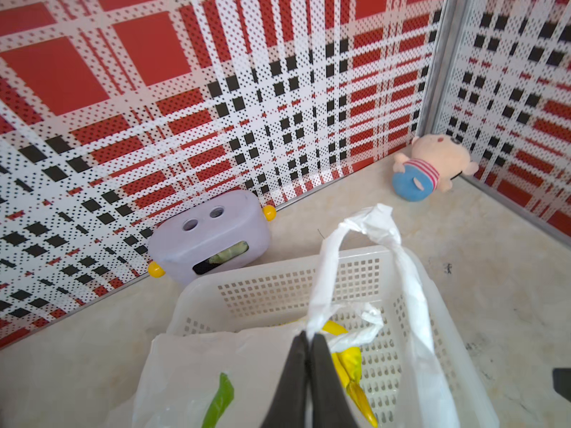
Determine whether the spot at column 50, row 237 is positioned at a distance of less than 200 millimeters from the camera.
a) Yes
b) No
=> b
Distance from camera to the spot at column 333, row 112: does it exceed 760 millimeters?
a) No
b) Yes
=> a
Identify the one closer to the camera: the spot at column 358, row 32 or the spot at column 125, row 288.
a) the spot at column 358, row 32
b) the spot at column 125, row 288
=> a
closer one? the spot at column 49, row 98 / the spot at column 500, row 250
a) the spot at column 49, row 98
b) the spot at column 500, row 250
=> a
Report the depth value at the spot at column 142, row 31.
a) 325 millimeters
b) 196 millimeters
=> a
